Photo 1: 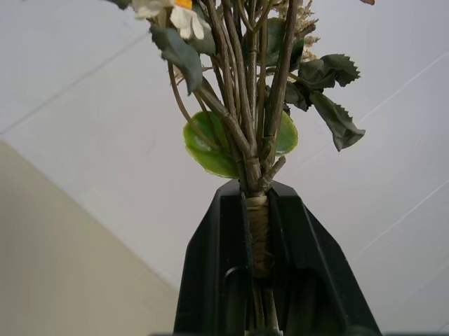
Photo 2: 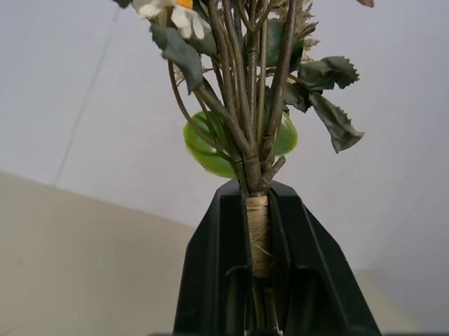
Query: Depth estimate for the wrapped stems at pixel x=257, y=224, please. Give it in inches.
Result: 3.2 inches.
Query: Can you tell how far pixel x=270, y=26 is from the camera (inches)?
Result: 3.6 inches.
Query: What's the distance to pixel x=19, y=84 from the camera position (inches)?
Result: 15.6 inches.
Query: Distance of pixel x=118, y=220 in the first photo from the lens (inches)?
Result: 19.9 inches.
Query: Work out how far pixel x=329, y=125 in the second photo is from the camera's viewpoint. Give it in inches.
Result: 4.4 inches.
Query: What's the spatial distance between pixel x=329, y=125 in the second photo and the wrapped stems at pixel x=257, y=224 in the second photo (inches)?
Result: 2.2 inches.
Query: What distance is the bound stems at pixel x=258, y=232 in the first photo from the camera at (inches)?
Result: 3.2 inches.
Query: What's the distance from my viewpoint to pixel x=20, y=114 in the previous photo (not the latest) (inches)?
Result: 16.0 inches.
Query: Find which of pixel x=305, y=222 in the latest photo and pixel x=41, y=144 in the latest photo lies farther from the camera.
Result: Pixel x=41, y=144 in the latest photo.
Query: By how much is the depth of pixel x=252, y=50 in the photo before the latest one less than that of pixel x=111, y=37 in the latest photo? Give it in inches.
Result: 12.4 inches.
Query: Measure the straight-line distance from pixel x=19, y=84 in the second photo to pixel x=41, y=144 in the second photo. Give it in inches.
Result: 3.6 inches.
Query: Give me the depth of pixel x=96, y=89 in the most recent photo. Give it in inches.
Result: 16.8 inches.
